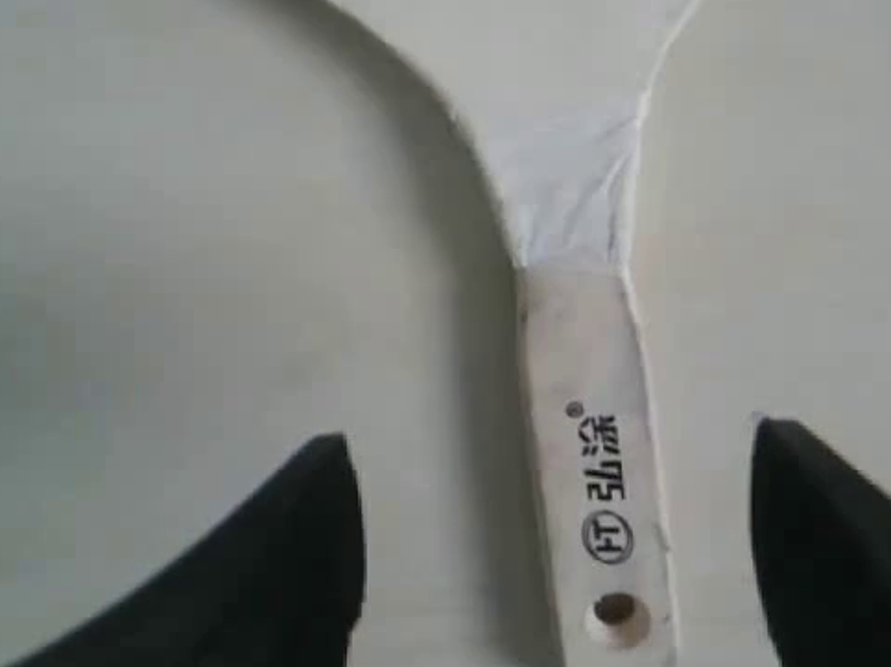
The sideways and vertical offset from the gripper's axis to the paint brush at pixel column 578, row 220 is 0.5 cm to the right and 1.8 cm up.
